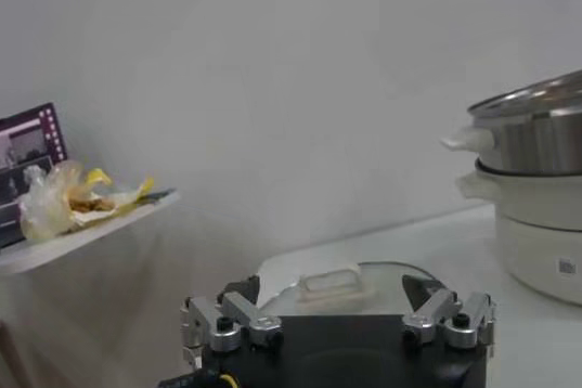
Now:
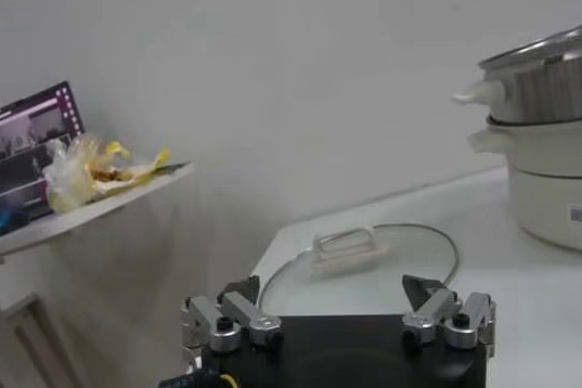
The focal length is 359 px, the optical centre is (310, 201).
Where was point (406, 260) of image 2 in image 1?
[393, 298]
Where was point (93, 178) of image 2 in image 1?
[72, 208]
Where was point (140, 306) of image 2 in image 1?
[114, 335]
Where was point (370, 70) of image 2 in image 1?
[359, 106]
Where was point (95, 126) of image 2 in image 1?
[79, 148]
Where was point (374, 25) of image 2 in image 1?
[365, 63]
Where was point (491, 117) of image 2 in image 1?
[479, 162]
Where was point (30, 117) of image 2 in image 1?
[10, 137]
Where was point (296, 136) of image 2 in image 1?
[284, 167]
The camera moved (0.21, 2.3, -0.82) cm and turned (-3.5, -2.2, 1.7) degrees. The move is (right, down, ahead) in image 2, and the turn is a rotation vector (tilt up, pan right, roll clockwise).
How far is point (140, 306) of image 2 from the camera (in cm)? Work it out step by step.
Same point in image 1: (114, 335)
Lens distortion: small
With the camera's turn undone = (114, 335) rotated by (3.5, 2.2, -1.7) degrees = (139, 314)
Disparity in y = 314 - 306 = 8 px, too small to triangulate
Estimated depth: about 105.0 cm
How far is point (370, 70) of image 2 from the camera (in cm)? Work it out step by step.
Same point in image 1: (359, 106)
Lens distortion: small
With the camera's turn undone = (359, 106) rotated by (3.5, 2.2, -1.7) degrees = (371, 80)
Disparity in y = 80 - 70 = 10 px
Pixels from centre = 80 - 201 = -121 px
Depth = (focal length * move down - pixels from centre * move ahead) / disparity = (359 * 2.3 - (-121) * (-0.82)) / 10 = (825.7 - 99.22) / 10 = 726.48 / 10 = 72.6 cm
